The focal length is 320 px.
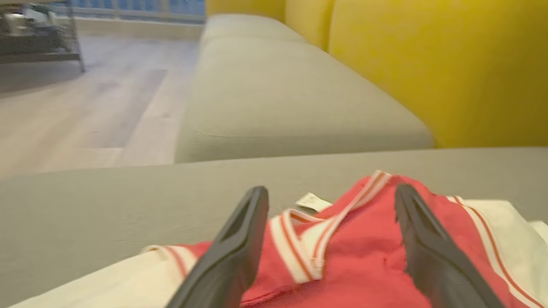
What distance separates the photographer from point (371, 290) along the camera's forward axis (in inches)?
8.47

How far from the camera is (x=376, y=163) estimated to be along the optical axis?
0.444 metres

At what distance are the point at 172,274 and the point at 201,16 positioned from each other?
3490mm

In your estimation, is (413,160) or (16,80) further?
(16,80)

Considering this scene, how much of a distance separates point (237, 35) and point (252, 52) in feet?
1.420

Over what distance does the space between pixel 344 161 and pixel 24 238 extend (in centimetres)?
35.4

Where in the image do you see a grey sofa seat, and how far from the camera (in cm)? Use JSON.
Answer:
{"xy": [277, 95], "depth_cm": 78.2}

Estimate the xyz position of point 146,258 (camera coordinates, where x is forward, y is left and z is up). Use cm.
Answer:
(24.4, 8.8, -7.4)

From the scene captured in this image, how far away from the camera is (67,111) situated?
1541 millimetres

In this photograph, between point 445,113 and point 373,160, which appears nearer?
point 373,160

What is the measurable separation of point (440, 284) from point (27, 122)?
1.707 metres

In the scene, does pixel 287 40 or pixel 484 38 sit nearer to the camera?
pixel 484 38

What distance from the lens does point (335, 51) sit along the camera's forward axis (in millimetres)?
1382

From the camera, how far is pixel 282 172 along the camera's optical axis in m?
0.421

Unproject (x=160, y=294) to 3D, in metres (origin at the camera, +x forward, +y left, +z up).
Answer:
(0.210, 0.068, -0.086)

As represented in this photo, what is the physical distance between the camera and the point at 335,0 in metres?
1.409

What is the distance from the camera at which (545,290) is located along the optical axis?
0.216 metres

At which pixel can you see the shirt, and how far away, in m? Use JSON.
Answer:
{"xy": [354, 290], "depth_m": 0.219}

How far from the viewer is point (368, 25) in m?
1.050
